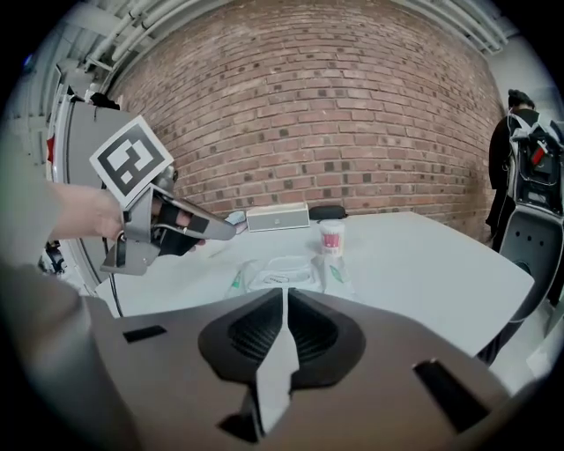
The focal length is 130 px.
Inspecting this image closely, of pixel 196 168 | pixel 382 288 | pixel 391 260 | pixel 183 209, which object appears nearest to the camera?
pixel 183 209

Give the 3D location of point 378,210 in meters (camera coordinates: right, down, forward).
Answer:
(0.463, -0.071, 0.582)

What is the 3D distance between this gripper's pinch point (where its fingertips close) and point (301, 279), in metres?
0.088

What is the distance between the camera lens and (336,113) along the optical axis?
0.469m

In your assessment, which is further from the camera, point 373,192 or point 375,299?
point 373,192

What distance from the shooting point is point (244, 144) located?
1.820ft

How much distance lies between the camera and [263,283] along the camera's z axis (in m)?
0.184

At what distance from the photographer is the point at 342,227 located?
0.266 meters

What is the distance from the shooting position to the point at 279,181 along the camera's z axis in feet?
1.944

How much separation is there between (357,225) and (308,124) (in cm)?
47.4

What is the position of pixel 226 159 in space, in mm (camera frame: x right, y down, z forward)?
(-285, -320, 584)

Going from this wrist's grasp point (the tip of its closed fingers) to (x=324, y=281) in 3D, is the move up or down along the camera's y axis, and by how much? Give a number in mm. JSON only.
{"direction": "down", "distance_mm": 23}

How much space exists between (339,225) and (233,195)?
1.787ft

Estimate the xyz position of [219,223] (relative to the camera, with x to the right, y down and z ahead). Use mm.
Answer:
(-82, -2, 158)

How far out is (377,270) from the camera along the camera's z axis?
8.74 inches

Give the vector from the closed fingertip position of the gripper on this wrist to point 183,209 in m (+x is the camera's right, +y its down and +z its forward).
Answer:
(-0.100, -0.070, 0.014)

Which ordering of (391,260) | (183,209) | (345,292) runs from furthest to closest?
(391,260), (345,292), (183,209)

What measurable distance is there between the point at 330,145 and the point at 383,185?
316 mm

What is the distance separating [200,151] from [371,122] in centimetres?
85.4

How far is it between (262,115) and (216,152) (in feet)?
0.936

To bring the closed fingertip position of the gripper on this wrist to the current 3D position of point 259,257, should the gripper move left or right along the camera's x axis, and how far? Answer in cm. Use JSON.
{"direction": "left", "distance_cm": 6.0}

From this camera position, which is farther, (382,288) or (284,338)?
(382,288)

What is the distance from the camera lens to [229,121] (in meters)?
0.522

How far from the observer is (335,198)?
0.590 m

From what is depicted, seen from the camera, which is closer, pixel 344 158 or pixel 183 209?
pixel 183 209

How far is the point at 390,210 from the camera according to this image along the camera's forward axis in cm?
57.3

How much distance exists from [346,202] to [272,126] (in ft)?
1.596
